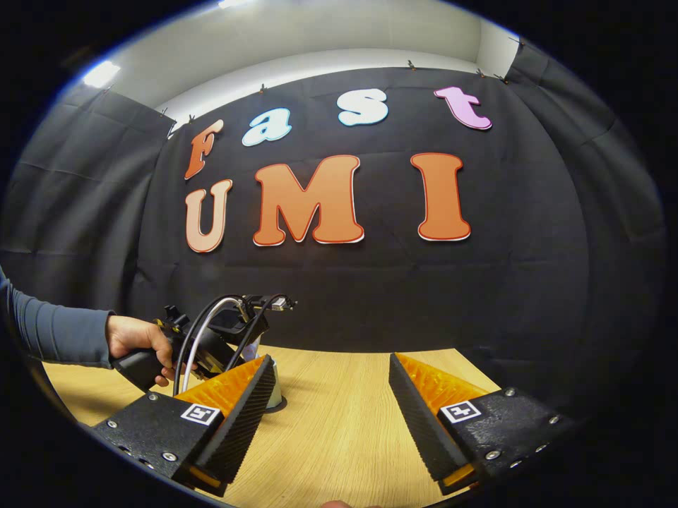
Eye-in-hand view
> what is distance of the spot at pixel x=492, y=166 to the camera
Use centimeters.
48.7 cm
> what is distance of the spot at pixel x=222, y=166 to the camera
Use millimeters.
761 mm
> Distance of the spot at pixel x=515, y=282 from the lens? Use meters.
0.473 m
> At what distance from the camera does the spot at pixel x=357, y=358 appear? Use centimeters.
55.0 cm
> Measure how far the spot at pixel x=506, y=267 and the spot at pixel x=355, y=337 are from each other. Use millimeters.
477 mm
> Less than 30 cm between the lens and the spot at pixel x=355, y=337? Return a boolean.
False
